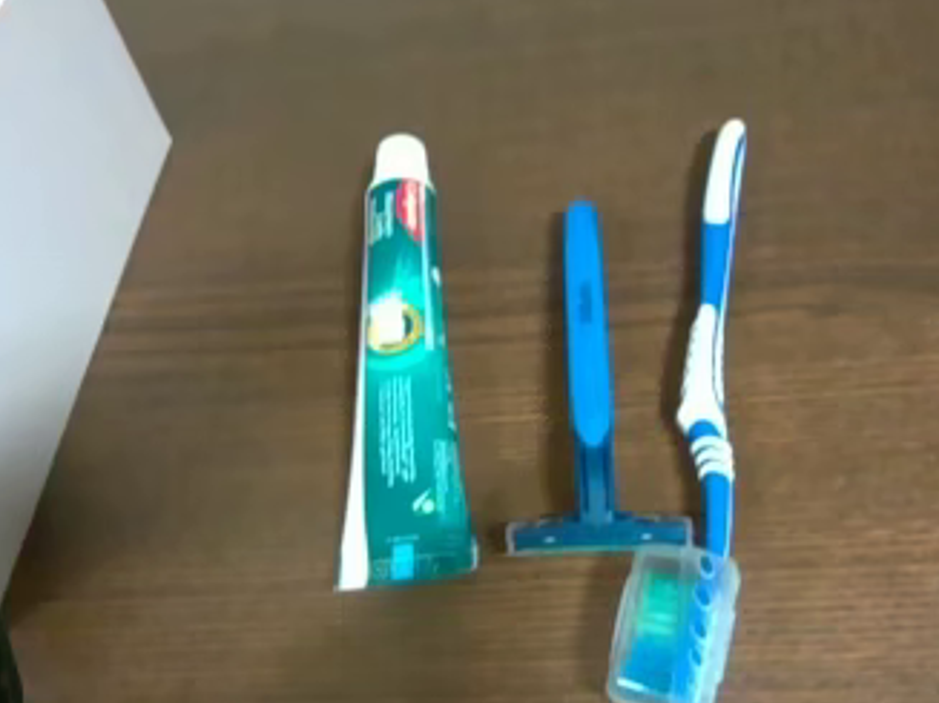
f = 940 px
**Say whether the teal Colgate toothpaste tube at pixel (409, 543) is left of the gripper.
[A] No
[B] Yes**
[B]

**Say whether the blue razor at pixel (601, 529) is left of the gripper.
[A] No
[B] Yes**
[A]

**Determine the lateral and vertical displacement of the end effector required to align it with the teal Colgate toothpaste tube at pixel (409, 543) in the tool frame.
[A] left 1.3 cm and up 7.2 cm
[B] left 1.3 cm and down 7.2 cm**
[B]

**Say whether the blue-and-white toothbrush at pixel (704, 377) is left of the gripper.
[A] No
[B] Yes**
[A]

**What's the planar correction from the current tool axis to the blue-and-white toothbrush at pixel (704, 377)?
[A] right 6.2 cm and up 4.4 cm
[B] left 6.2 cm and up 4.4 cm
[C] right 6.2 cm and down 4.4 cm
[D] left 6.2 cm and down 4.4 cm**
[C]

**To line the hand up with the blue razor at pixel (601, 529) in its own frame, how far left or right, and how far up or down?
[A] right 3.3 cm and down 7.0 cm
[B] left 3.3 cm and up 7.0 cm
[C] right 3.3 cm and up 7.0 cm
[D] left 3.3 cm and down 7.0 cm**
[A]

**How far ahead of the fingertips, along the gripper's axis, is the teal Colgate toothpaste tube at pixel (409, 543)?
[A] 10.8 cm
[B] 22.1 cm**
[A]

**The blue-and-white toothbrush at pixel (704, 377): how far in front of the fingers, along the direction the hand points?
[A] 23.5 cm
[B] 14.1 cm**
[B]

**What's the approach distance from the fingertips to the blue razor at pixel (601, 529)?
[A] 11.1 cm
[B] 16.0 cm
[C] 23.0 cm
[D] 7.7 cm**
[A]

